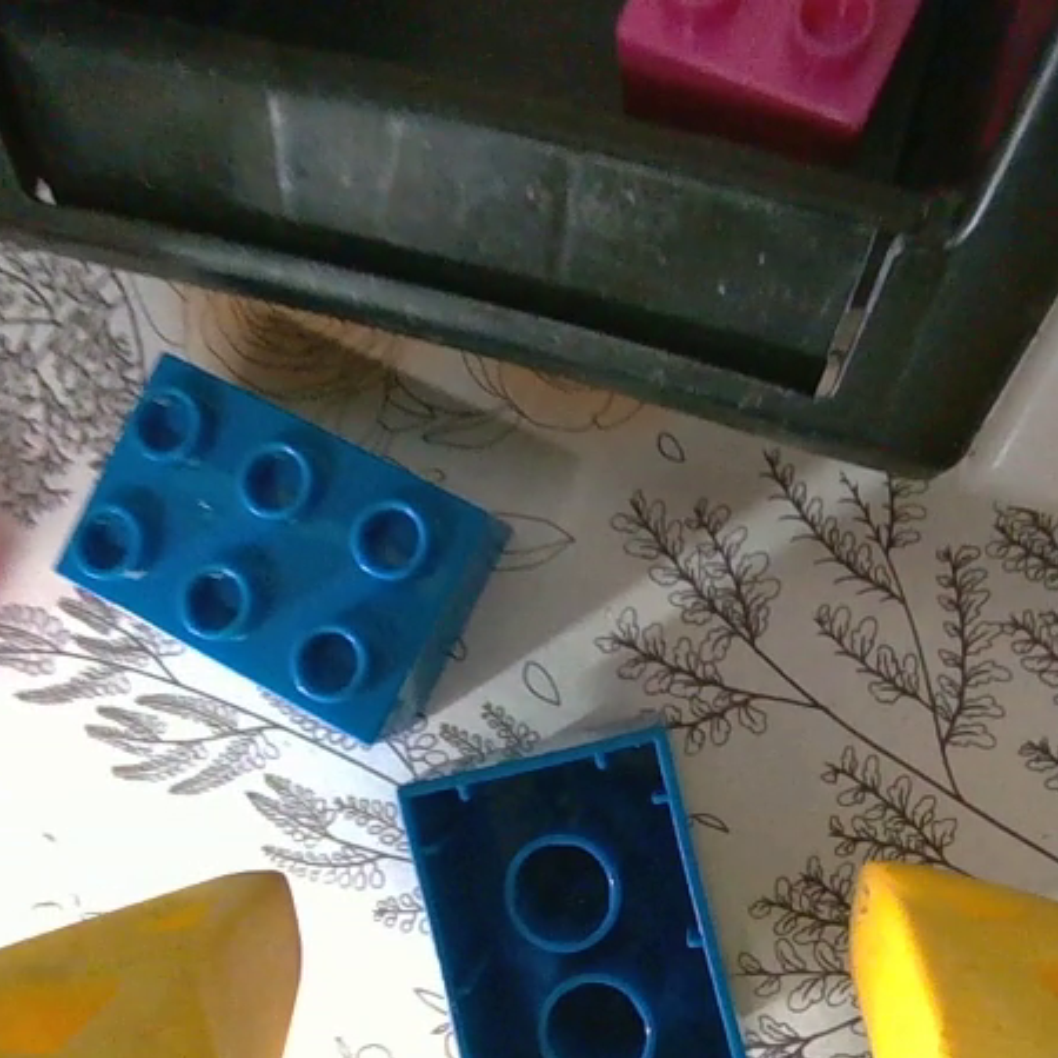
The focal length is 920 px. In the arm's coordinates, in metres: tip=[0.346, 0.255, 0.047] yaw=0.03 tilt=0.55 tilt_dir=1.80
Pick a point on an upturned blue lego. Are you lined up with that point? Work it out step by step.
Upturned blue lego: pixel (570, 941)
Spot straight below the gripper: (587, 885)
Gap right in the image ≈ -0.001 m
Gap up in the image ≈ -0.006 m
Image right, in the arm's axes = (cos(yaw), sin(yaw)) = (cos(0.03), sin(0.03)) = (1.000, 0.030)
Image up, in the arm's axes = (-sin(yaw), cos(yaw)) = (-0.030, 1.000)
Move = gap right × image right + gap up × image up = -0.001 × (1.000, 0.030) + (-0.006) × (-0.030, 1.000) = (-0.001, -0.006) m
Target = tip + move = (0.346, 0.255) + (-0.001, -0.006) = (0.345, 0.249) m
Length of the move = √((-0.001)² + (-0.006)²) = 0.006 m
Lined up (within 0.02 m)? 0.006 < 0.02, so yes
